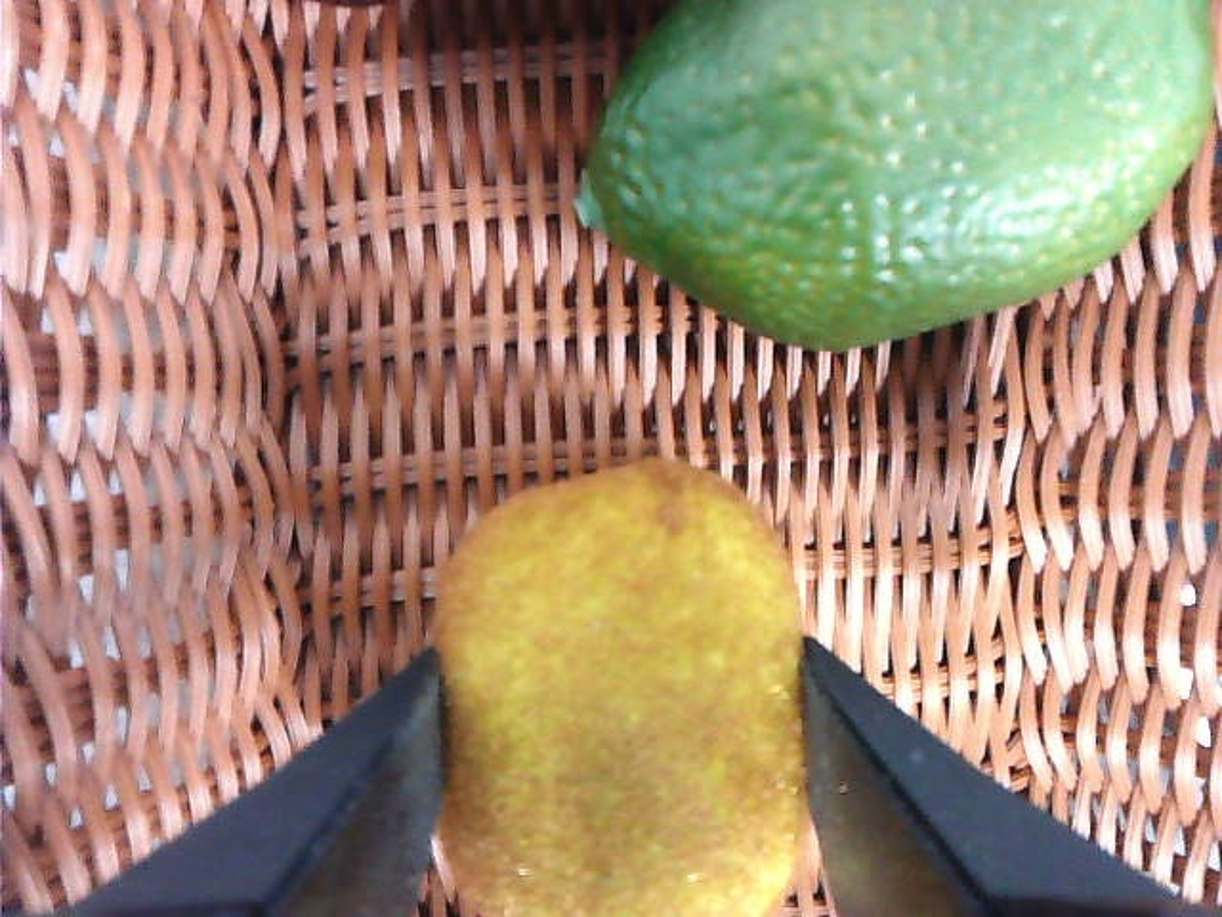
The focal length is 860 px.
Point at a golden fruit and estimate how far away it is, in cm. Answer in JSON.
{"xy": [619, 686], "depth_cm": 11.2}
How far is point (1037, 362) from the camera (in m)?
0.152
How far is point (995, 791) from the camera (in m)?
0.082
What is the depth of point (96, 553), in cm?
12.3
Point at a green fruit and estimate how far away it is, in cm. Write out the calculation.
Location: (898, 153)
Edges: (583, 175), (1180, 175)
Size in the image = 1180 - 583 = 597 px
Actual size ≈ 7.7 cm
Distance from the camera = focal length · actual size / size in the image = 860 · 7.7 / 597 = 11.1 cm
